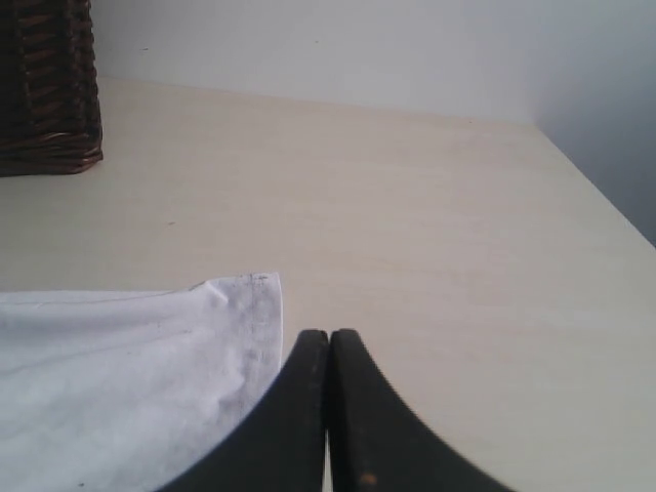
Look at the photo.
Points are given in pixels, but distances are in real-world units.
Q1. If I drew a straight line from point x=478, y=390 to point x=443, y=150, how long would it be?
A1. The distance is about 15.1 in.

Q2. point x=276, y=433 vs point x=478, y=390, which is further away
A2. Point x=478, y=390 sits farther back.

Q3. Determine whether point x=464, y=257 or point x=619, y=406 is closer to the camera.
A3. Point x=619, y=406 is closer.

